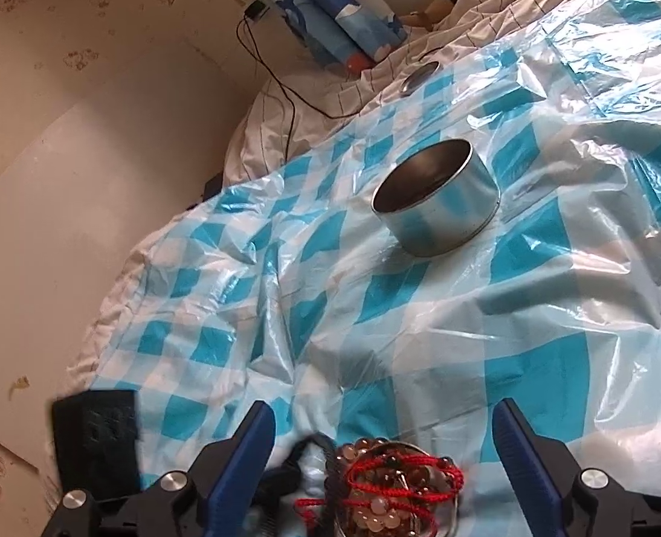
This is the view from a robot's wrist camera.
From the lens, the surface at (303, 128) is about 86.9 centimeters away.
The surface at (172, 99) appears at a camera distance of 106.5 centimeters.
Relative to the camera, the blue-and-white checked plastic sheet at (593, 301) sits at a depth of 14.6 centimeters.
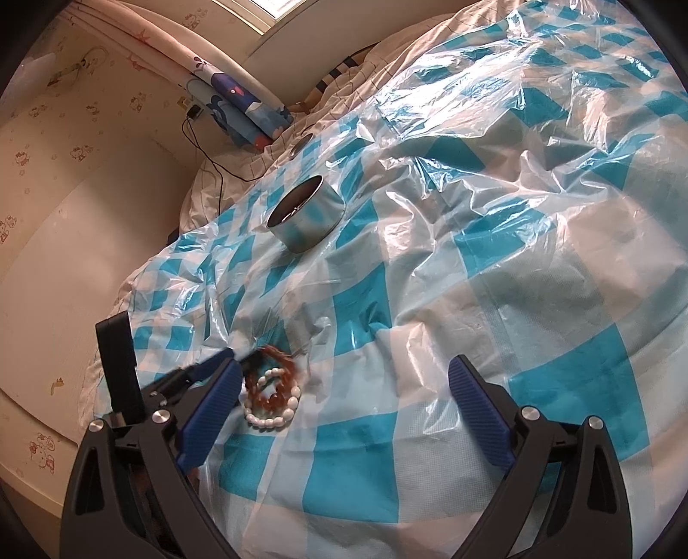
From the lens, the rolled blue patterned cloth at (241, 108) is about 74.8 centimeters away.
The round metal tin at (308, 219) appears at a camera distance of 30.3 centimeters.
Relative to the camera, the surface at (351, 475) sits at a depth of 10.5 centimeters.
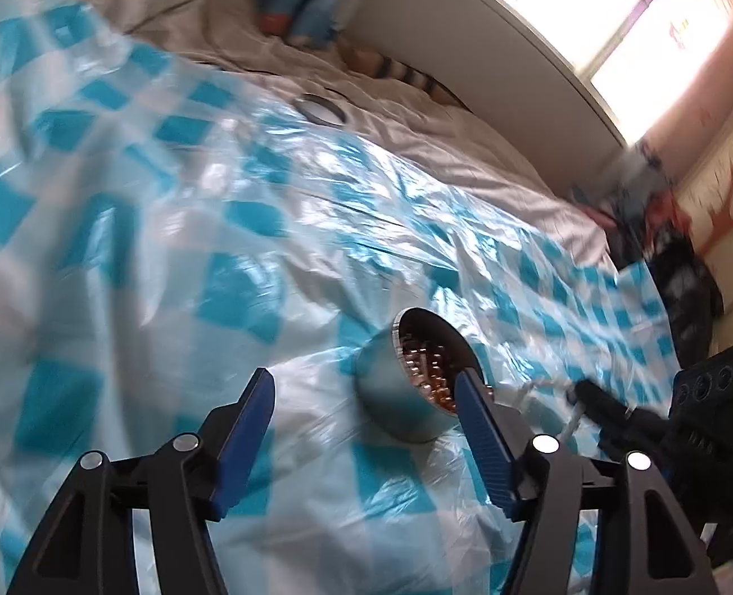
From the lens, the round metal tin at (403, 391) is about 22.2 centimeters away.
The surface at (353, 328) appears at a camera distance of 27.6 centimeters.
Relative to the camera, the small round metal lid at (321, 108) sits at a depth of 54.4 centimeters.
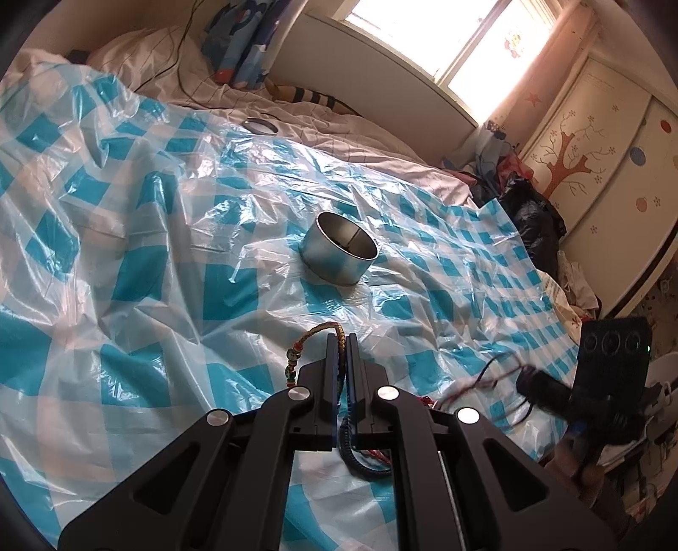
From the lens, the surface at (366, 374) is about 9.3 centimeters away.
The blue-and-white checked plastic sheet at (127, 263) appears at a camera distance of 19.0 centimeters.
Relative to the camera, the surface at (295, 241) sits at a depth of 35.6 centimeters.
